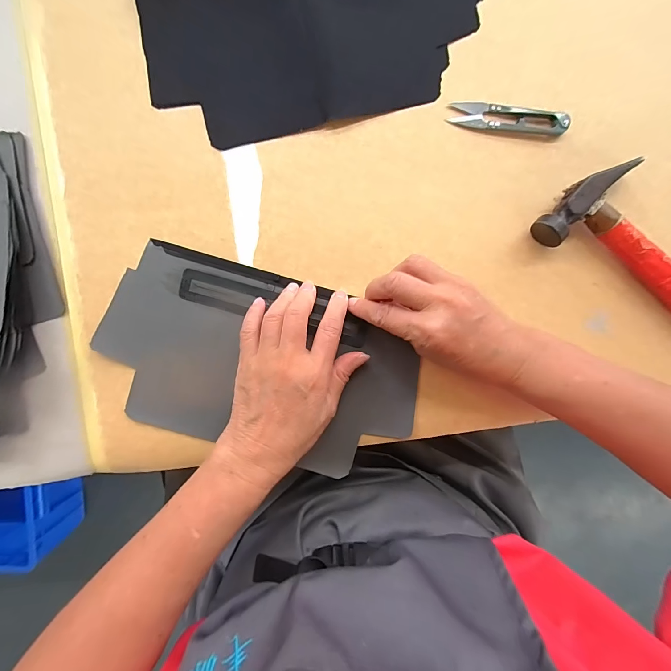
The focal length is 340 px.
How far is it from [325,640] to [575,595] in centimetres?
16.1

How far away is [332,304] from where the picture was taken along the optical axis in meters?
0.300

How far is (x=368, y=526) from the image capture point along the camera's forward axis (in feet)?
1.006

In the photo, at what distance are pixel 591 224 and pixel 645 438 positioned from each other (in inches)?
6.96

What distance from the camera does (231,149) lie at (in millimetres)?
313

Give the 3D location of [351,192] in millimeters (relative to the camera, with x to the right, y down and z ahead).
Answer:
(15, -132, 315)

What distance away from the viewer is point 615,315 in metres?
0.305

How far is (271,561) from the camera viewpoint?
0.311 meters

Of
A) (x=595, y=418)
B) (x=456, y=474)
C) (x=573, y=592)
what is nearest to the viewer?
(x=573, y=592)

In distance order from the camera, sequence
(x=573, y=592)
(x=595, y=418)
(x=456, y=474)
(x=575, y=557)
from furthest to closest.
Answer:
(x=575, y=557) → (x=456, y=474) → (x=595, y=418) → (x=573, y=592)

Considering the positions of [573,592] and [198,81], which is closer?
[573,592]

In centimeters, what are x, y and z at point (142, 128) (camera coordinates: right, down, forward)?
(-17.7, -18.9, 31.2)

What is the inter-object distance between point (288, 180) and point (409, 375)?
0.212m

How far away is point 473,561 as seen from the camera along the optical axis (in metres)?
0.227

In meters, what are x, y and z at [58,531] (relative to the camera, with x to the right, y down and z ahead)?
(-0.787, 0.556, 0.970)

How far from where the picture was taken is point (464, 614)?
0.193 metres

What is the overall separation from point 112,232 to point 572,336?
434 mm

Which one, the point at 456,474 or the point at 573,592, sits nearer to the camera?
the point at 573,592

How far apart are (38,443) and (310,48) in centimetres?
43.6

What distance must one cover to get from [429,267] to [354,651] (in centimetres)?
24.1

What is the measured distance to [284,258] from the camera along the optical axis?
31.5cm

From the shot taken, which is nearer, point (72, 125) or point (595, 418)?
point (595, 418)

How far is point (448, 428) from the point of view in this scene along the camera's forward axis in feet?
1.045
